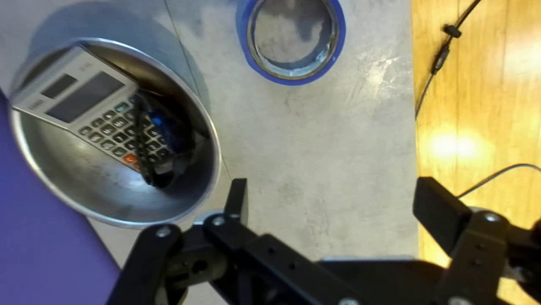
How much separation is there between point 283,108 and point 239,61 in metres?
0.068

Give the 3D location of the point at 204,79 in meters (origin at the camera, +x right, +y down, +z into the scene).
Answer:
(-0.073, -0.080, 0.333)

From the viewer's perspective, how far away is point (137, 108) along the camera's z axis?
28.6 cm

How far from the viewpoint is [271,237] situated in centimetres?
9.8

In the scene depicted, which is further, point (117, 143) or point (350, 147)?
point (350, 147)

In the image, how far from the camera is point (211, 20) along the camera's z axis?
30.4 centimetres

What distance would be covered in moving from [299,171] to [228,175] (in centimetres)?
8.9

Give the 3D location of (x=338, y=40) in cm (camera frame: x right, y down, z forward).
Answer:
(6.0, -10.2, 28.0)

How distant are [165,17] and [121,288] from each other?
0.946 ft

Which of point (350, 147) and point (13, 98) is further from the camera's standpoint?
point (350, 147)

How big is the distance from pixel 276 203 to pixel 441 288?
0.334 meters

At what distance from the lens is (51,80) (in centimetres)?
25.6

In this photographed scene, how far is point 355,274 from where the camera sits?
0.089 m

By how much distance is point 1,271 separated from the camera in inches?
13.53

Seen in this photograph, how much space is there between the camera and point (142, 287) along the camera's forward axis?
0.083m

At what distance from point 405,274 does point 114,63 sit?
0.267 meters

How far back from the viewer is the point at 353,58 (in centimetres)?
30.9

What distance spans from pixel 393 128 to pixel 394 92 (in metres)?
0.042

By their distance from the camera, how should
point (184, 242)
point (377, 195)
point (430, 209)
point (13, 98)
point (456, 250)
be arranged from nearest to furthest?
point (456, 250)
point (184, 242)
point (430, 209)
point (13, 98)
point (377, 195)

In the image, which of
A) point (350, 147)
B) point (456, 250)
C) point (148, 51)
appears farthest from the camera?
point (350, 147)

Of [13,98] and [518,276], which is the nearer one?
[518,276]

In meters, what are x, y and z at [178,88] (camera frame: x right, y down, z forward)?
(-0.088, -0.061, 0.291)

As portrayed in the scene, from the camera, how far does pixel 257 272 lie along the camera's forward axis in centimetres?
8.8
